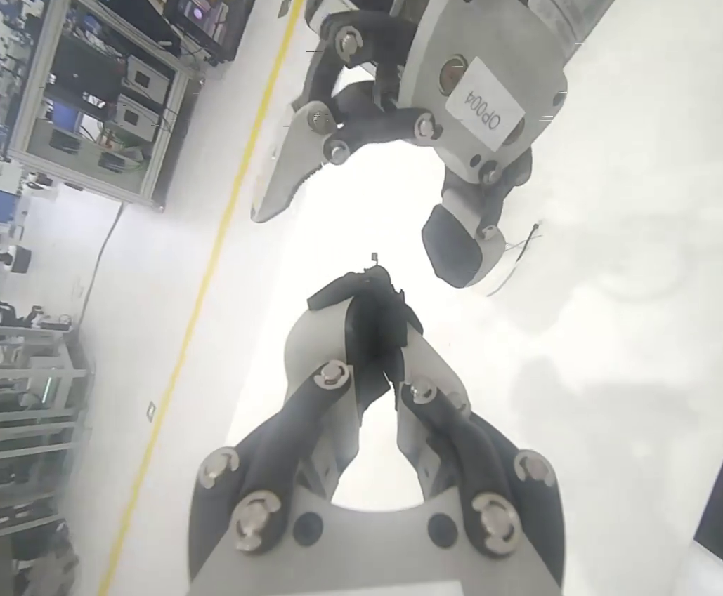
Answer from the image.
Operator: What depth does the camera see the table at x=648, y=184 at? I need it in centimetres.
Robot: 27.5 centimetres
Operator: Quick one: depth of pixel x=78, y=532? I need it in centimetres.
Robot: 275.4 centimetres
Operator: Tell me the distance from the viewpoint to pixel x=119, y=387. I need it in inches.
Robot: 111.5 inches
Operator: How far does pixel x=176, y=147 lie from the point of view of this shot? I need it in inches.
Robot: 114.9 inches
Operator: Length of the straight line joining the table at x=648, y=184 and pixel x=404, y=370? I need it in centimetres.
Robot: 33.2 centimetres
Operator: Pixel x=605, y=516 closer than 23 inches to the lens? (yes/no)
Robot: Yes
